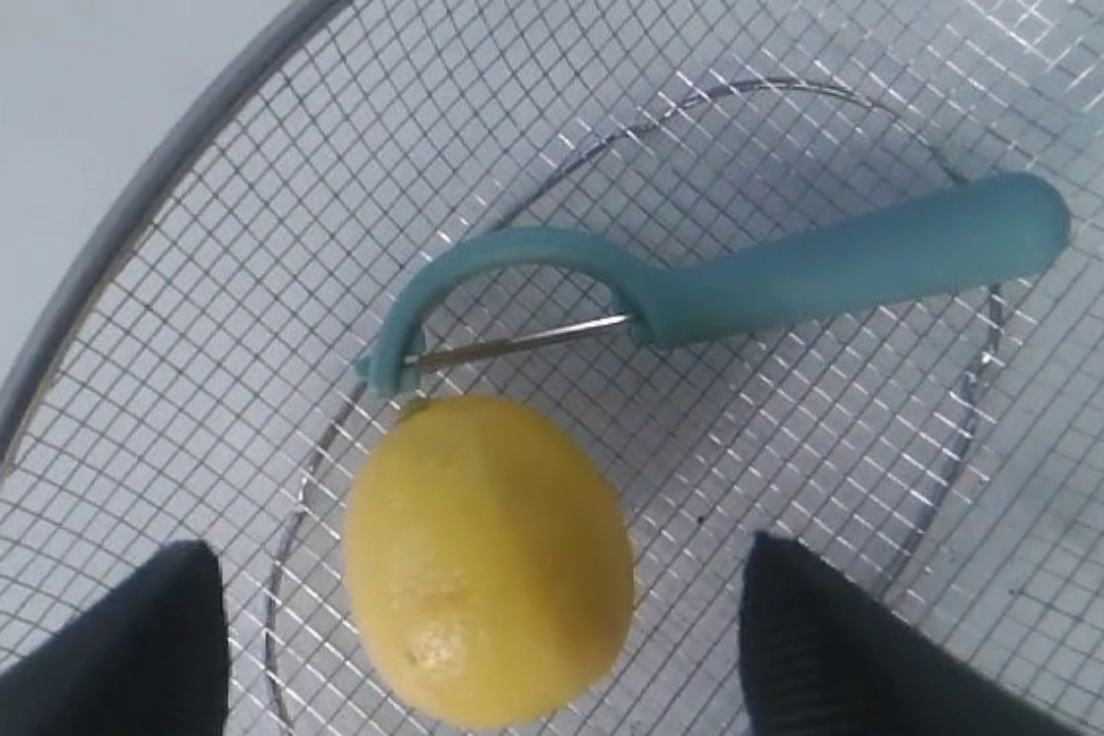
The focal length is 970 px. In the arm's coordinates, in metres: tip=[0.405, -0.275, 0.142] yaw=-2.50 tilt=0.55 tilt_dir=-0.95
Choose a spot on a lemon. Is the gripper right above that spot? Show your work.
Lemon: at (485, 536)
Going straight down, the gripper lands at: (475, 586)
Offset right in the image ~ 0.002 m
Offset up in the image ~ 0.009 m
Image right, in the arm's axes = (cos(yaw), sin(yaw)) = (cos(-2.50), sin(-2.50)) = (-0.801, -0.598)
Image up, in the arm's axes = (-sin(yaw), cos(yaw)) = (0.598, -0.801)
Move = offset right * image right + offset up * image up = 0.002 * (-0.801, -0.598) + 0.009 * (0.598, -0.801) = (0.004, -0.008) m
Goal = tip + move = (0.405, -0.275) + (0.004, -0.008) = (0.409, -0.283) m
Length of the move = sqrt(0.004**2 + (-0.008)**2) = 0.009 m
Lined up (within 0.02 m)? 0.009 < 0.02, so yes
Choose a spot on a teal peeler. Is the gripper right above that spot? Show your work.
Teal peeler: at (988, 231)
Going straight down, the gripper lands at: (475, 586)
Offset right in the image ~ 0.111 m
Offset up in the image ~ 0.074 m
Image right, in the arm's axes = (cos(yaw), sin(yaw)) = (cos(-2.50), sin(-2.50)) = (-0.801, -0.598)
Image up, in the arm's axes = (-sin(yaw), cos(yaw)) = (0.598, -0.801)
Move = offset right * image right + offset up * image up = 0.111 * (-0.801, -0.598) + 0.074 * (0.598, -0.801) = (-0.045, -0.126) m
Goal = tip + move = (0.405, -0.275) + (-0.045, -0.126) = (0.360, -0.401) m
Length of the move = sqrt((-0.045)**2 + (-0.126)**2) = 0.134 m
Lined up (within 0.02 m)? 0.134 >= 0.02, so no
